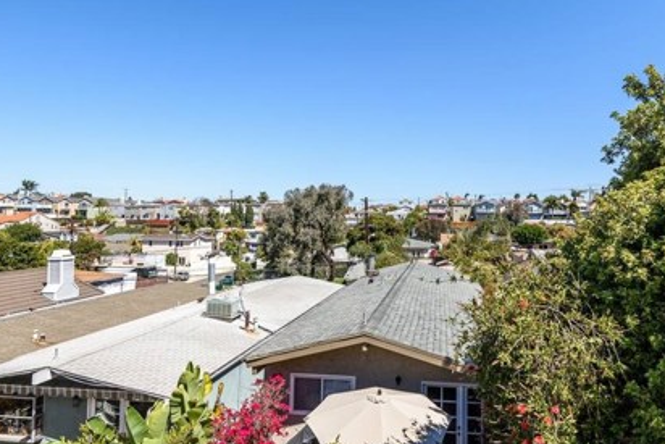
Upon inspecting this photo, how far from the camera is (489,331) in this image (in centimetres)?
718

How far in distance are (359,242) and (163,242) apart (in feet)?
123

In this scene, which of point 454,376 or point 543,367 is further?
point 454,376

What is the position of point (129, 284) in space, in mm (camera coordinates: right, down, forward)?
(-16620, 5219, 40117)

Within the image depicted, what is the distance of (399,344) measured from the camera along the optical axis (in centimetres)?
1050

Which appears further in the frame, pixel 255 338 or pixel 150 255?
pixel 150 255

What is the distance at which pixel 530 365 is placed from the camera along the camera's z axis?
611 centimetres

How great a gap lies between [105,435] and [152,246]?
7792 centimetres

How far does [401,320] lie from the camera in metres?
12.8

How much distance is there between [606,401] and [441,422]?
354cm

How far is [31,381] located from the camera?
1252cm

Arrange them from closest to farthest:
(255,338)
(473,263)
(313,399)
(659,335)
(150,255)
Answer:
(659,335), (473,263), (313,399), (255,338), (150,255)

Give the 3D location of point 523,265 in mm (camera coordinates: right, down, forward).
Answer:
(3926, 890, 8428)

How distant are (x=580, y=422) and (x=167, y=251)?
77.5m

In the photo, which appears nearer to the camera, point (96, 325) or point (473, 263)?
point (473, 263)

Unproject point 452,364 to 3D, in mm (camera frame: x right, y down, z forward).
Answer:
(2556, 2948, 8921)

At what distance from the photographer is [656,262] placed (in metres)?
5.92

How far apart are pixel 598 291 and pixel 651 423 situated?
91.2 inches

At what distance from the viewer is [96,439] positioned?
9.04 m

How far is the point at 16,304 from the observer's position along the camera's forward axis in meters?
23.5

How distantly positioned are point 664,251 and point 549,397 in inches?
109

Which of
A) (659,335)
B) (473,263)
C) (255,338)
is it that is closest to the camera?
(659,335)

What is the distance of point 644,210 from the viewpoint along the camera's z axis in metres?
6.51
